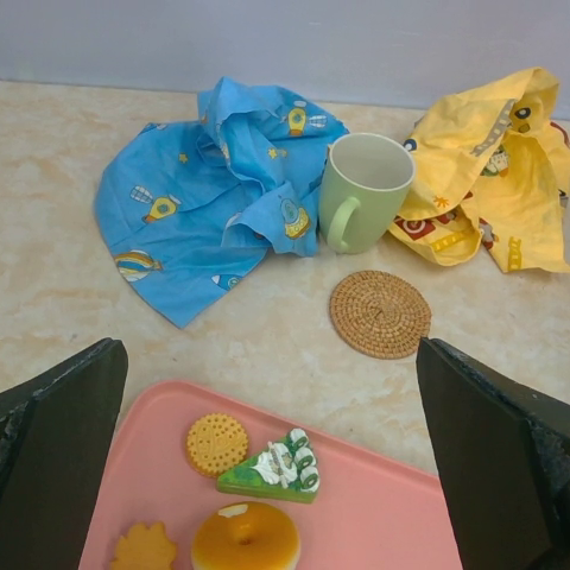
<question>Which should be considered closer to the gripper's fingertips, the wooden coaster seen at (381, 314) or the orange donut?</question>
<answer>the orange donut</answer>
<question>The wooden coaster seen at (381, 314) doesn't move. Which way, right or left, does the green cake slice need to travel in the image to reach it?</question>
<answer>right</answer>
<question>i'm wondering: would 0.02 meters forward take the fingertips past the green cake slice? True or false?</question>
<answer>false</answer>
